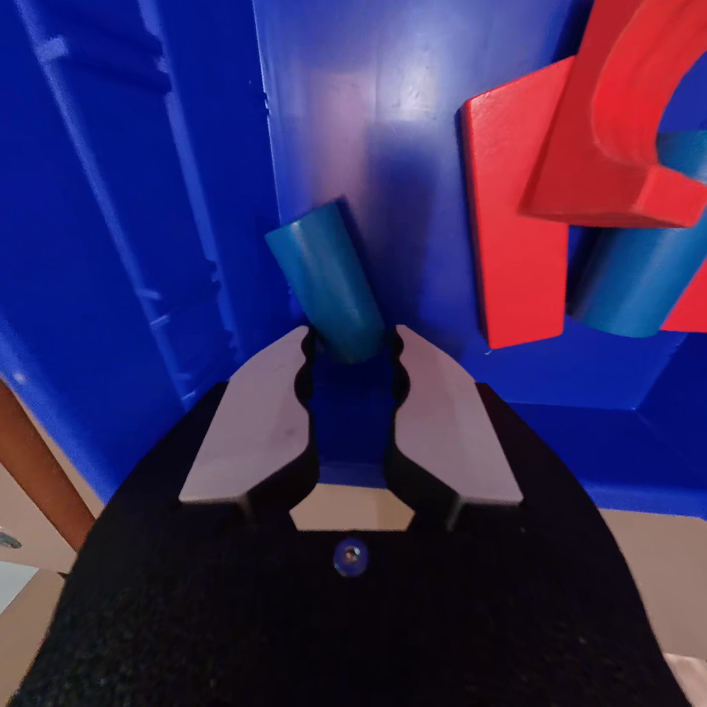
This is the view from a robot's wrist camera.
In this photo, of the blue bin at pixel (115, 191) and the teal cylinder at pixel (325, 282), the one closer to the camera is the blue bin.
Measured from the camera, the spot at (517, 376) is 0.16 m away.
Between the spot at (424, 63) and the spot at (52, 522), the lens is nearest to the spot at (424, 63).
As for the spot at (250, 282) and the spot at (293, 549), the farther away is the spot at (250, 282).
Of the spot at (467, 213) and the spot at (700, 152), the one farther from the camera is the spot at (467, 213).
